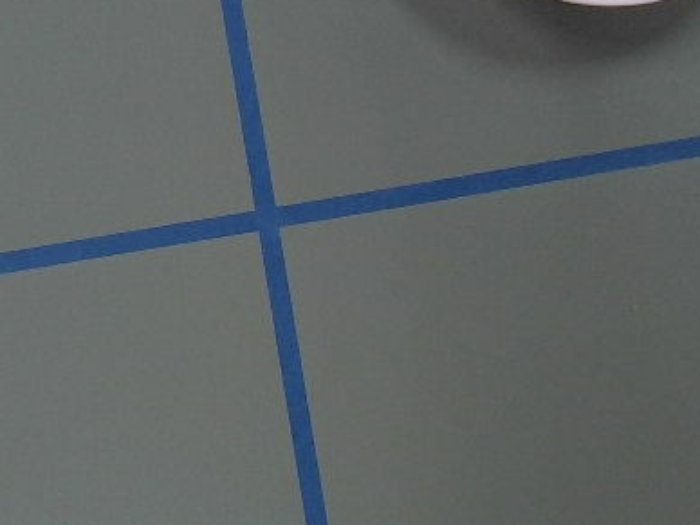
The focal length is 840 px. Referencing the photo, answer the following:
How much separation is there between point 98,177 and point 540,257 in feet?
0.711

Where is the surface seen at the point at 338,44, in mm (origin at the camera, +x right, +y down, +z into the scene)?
(-6, -107, 411)

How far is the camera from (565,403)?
0.402m

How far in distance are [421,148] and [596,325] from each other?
0.120 metres

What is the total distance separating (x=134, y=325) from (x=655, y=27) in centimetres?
29.2

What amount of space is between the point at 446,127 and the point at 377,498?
7.15 inches

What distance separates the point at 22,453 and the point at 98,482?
0.126ft

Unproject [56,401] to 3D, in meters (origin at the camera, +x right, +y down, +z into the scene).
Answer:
(-0.139, 0.066, 0.394)

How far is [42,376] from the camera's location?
39.5 centimetres

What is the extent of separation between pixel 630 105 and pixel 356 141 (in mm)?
135

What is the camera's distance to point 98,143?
404 millimetres

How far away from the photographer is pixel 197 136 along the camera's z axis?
0.405 m

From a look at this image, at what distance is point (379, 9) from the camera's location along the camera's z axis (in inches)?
16.25

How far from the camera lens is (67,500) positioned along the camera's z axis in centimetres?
39.1

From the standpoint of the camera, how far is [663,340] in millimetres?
405

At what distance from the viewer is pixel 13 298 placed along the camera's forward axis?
1.302 ft

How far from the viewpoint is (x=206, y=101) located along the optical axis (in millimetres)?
407

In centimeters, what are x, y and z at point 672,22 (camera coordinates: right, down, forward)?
(15.8, -11.8, 41.7)
